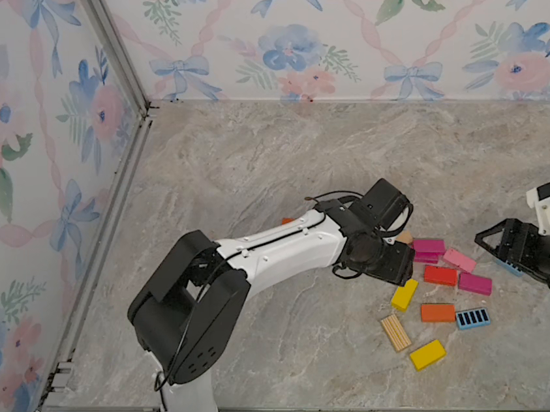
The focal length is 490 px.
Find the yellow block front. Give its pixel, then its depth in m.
(434, 351), 0.852 m
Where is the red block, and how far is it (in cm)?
(436, 274), 94.6 cm
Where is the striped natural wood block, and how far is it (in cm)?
(397, 336), 86.1 cm
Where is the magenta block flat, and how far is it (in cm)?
(468, 281), 93.5 cm
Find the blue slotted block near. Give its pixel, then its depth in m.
(478, 317), 0.882 m
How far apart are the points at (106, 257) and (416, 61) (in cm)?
81.5
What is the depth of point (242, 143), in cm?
115.7
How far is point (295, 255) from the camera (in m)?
0.56
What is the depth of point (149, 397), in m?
0.81
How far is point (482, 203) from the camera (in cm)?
105.7
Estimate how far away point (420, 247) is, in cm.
96.6
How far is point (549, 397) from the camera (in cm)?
81.3
